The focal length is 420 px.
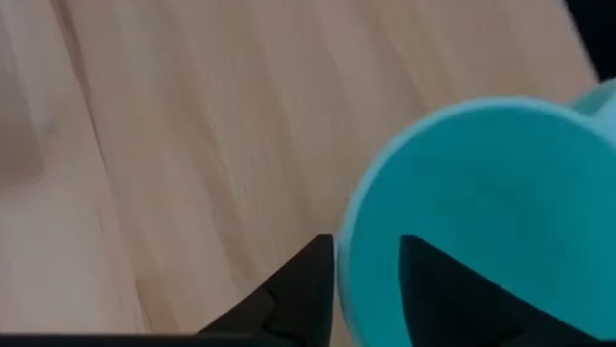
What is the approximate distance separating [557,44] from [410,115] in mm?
152

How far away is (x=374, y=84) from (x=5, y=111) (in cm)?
31.2

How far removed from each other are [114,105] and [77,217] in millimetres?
97

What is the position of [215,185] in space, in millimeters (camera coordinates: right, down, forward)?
(-75, 10, 349)

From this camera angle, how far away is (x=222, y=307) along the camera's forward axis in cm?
33.2

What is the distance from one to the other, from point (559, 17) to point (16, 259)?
20.00 inches

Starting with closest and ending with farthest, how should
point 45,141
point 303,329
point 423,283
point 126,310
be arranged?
point 303,329, point 423,283, point 126,310, point 45,141

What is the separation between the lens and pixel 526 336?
5.6 centimetres

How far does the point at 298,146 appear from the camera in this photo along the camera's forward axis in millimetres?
353

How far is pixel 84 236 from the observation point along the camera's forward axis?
13.57 inches

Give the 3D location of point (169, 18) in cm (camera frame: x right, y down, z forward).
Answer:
(-12.1, -13.5, 37.7)

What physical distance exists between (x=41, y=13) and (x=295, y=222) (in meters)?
0.288

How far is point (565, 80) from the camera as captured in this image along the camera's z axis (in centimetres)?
35.7

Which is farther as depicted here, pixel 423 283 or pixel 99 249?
pixel 99 249

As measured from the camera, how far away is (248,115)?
1.179 ft

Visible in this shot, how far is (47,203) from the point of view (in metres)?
0.350

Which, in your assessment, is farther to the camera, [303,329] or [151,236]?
[151,236]

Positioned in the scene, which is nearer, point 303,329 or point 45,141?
point 303,329

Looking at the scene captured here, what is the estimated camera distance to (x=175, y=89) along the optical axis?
365 mm

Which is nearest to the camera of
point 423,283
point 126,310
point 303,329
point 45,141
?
point 303,329

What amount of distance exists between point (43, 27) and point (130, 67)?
86mm

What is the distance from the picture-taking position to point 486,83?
35.8 cm

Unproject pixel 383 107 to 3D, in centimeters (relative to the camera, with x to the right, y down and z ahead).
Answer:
(6.5, -5.6, 35.7)
